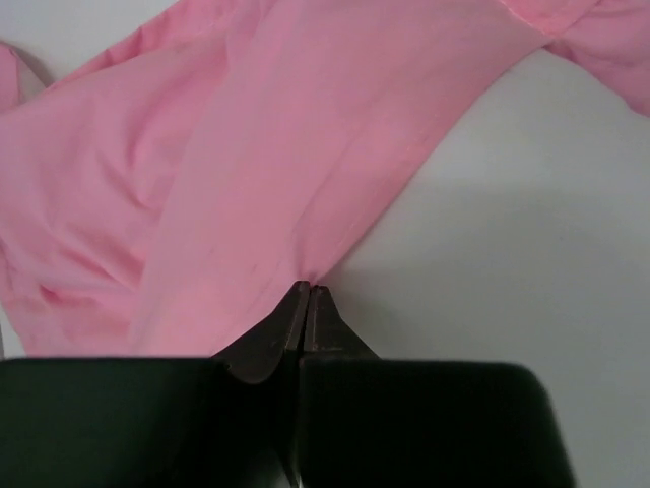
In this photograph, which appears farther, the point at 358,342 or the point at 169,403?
the point at 358,342

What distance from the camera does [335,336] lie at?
9.3 cm

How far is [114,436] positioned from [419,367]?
0.082ft

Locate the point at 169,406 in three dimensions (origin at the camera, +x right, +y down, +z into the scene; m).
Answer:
(-0.012, 0.013, 0.032)

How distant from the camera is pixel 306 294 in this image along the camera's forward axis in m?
0.13

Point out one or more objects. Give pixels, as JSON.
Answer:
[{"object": "pillowcase", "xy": [254, 153]}]

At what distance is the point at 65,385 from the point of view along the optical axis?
0.107ft

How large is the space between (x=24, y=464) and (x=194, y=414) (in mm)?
12

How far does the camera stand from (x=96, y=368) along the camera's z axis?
3.4 cm

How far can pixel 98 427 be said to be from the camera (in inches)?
1.21

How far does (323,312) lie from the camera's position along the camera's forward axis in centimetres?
11.0

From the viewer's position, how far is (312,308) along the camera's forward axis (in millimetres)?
115

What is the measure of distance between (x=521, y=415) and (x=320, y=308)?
3.33 inches

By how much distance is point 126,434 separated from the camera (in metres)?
0.03

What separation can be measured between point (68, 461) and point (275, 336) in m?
0.06

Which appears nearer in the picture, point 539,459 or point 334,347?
point 539,459

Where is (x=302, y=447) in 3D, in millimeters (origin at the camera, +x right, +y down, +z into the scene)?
(-2, 15, 31)
